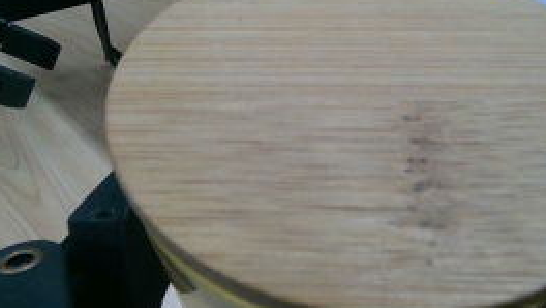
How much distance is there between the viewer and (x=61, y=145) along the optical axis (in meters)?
0.328

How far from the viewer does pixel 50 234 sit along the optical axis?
264mm

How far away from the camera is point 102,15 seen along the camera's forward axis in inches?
15.22

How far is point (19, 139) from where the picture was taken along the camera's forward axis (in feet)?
1.092

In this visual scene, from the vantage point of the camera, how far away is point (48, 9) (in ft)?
4.020

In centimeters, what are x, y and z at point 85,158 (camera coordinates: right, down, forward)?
(-12.9, 0.3, 31.7)

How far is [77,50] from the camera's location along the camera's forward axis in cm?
44.4

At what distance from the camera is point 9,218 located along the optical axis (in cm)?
27.4

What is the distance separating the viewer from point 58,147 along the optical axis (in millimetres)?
326

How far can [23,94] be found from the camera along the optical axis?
0.959 feet
